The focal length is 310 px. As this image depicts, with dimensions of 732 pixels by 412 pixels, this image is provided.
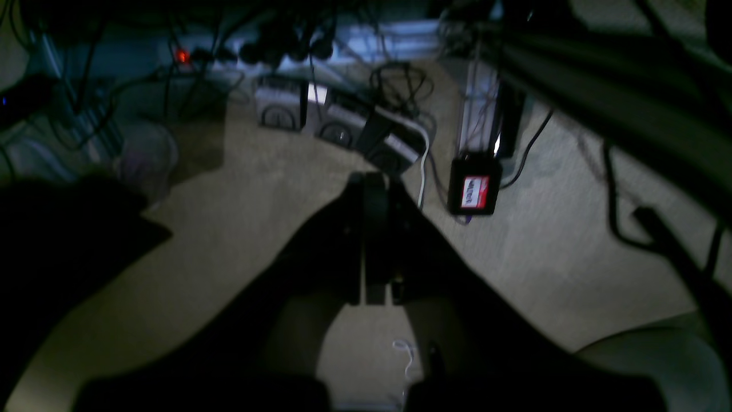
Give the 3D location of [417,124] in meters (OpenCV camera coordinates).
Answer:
(0.105, -0.198, 0.723)

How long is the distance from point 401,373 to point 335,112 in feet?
3.310

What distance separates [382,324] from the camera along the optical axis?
1.055 m

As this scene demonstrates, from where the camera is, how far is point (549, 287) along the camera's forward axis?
0.987 metres

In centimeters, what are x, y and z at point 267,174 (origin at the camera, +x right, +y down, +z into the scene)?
(-27.3, -9.2, 81.4)

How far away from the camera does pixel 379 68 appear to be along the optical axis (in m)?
0.666

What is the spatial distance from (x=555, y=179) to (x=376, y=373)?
95.1 cm

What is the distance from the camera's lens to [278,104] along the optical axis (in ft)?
2.272

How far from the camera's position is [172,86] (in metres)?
0.692

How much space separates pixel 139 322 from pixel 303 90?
115.8 cm

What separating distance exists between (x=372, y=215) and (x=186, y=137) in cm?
83.2

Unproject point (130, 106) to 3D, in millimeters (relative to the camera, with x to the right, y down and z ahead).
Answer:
(-567, -241, 721)

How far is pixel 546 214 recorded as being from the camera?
85.1 centimetres

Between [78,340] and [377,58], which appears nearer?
[377,58]

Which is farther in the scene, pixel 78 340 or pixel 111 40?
pixel 78 340

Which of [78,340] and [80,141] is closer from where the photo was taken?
[80,141]

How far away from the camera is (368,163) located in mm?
780

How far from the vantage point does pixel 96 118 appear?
2.332 feet

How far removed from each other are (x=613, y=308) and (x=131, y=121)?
1.500 metres

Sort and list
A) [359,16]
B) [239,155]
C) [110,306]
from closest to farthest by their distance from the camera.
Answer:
1. [359,16]
2. [239,155]
3. [110,306]

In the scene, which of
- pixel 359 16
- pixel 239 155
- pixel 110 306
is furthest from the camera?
pixel 110 306

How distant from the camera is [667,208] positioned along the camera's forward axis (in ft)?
2.702

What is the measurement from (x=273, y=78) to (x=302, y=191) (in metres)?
0.292
